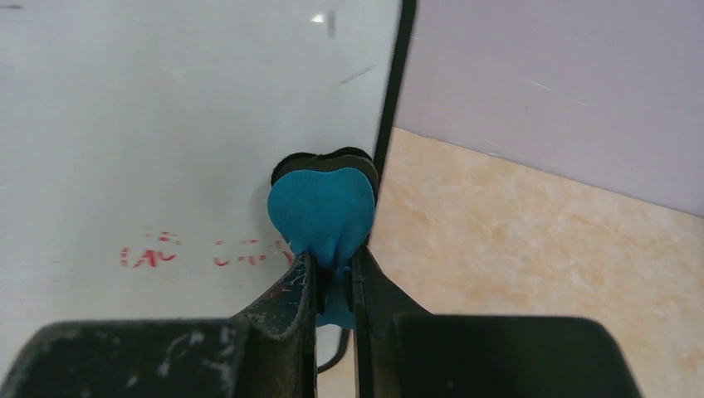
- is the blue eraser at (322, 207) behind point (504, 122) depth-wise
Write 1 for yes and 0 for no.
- 0
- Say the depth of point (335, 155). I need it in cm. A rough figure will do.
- Roughly 13 cm from the viewpoint.
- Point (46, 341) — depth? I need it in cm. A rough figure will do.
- Approximately 3 cm.
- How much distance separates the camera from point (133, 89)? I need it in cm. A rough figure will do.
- Looks like 10 cm.
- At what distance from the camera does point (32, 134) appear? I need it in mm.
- I'd estimate 99 mm.
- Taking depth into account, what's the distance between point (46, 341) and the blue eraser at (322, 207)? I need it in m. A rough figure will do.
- The distance is about 0.09 m.
